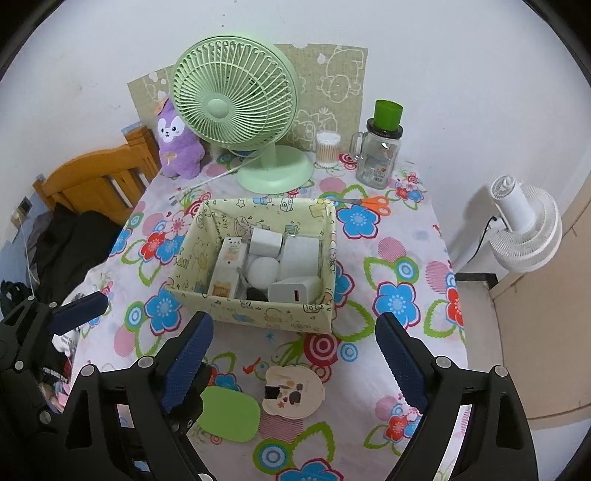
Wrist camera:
camera range to the surface at (410, 289) (m) = 0.334
distance camera to the surface at (346, 115) (m) = 0.466
the surface at (273, 278) depth (m) = 0.327
Euclidean the surface at (419, 323)–the surface at (143, 105) (m) = 0.810
